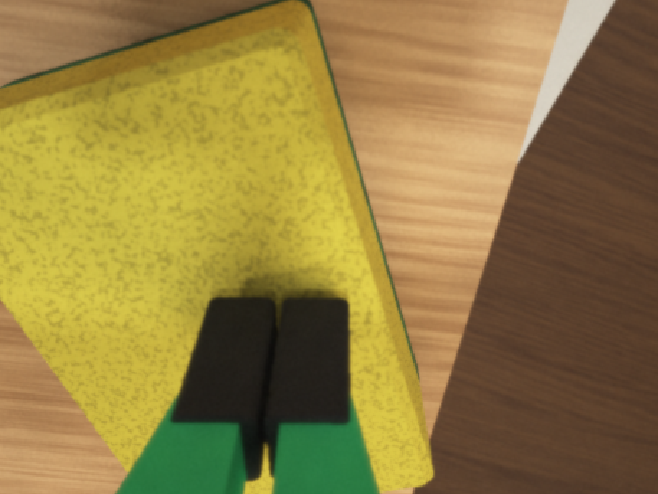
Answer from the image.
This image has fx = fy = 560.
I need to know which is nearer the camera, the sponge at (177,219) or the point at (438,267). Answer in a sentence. The closer one is the sponge at (177,219).
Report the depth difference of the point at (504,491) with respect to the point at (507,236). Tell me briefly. by 346 mm
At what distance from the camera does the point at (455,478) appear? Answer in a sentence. It's about 1222 mm away.
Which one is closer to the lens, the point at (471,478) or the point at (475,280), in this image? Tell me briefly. The point at (475,280).
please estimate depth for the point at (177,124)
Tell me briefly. About 79 mm.
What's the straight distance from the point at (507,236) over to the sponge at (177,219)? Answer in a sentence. That's roughly 866 mm.
